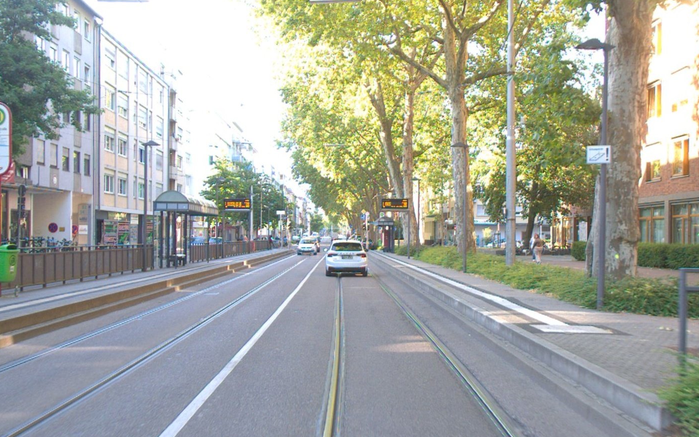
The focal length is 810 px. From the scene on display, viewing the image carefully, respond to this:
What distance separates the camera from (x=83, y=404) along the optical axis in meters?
7.30

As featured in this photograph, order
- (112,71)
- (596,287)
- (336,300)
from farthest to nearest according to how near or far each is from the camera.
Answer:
(112,71), (336,300), (596,287)

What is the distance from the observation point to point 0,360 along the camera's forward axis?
32.4 feet

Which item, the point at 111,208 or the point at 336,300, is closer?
the point at 336,300

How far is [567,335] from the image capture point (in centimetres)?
979

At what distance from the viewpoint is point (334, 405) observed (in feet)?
24.2

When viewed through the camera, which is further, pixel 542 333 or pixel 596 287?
pixel 596 287

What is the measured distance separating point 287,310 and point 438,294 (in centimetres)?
427

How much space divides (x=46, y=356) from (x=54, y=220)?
135 ft

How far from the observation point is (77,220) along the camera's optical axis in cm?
5323

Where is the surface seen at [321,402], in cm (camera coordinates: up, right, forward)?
(-163, -26, 747)

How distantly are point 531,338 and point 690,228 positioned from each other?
31615 mm

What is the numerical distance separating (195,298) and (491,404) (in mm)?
13878

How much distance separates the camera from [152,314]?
16.2 m

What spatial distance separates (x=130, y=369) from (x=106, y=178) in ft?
161

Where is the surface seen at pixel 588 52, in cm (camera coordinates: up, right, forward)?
(281, 426, 1445)

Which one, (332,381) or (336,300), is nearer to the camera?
(332,381)

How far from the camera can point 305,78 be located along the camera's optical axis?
197 feet

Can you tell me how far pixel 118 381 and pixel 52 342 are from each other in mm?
3412

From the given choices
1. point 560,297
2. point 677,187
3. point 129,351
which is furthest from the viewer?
point 677,187

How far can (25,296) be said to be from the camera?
661 inches

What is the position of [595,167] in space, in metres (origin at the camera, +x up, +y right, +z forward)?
(0.94, 4.75, 15.63)

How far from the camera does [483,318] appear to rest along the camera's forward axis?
13.2 metres
